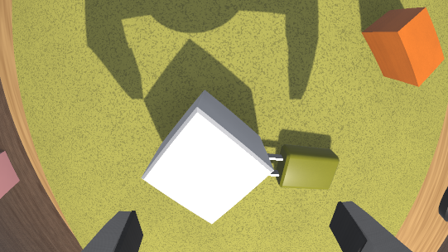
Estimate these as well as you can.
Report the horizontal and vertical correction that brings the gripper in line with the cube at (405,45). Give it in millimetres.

97 mm to the right, then 90 mm up.

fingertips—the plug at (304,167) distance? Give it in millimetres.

71 mm.

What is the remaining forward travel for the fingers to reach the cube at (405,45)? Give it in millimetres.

28 mm.

